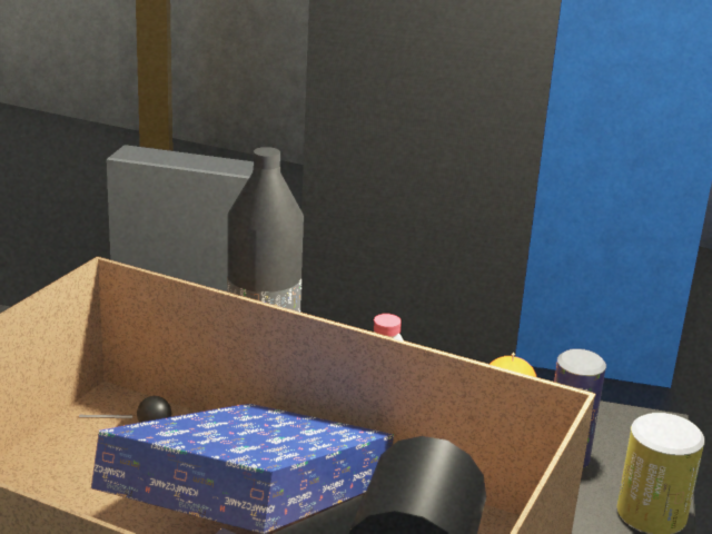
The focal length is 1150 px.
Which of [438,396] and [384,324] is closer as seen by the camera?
[438,396]

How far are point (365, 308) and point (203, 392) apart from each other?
1172 millimetres

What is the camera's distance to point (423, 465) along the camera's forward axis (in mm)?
681

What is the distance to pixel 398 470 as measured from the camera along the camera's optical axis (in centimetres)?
68.1

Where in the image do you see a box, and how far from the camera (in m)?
(239, 464), 0.981 m

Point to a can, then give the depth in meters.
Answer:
[660,473], 1.177 meters

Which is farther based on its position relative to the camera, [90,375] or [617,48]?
[617,48]

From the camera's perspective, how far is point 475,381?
118.9 cm

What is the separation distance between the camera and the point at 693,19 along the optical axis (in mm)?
2592

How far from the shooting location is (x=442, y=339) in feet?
8.214

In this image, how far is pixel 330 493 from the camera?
3.604ft

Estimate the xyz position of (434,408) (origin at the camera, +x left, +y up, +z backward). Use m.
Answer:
(-0.083, -0.151, -1.225)

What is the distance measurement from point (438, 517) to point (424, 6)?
1697 millimetres

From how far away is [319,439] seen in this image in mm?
1145

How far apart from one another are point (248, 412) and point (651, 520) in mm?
440

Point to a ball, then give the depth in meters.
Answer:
(154, 409), 1.314 meters

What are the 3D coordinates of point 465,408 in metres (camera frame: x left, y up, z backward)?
(-0.115, -0.148, -1.207)

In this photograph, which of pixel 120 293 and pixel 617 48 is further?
pixel 617 48

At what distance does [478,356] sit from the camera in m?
2.501

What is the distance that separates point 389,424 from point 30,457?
1.308 feet
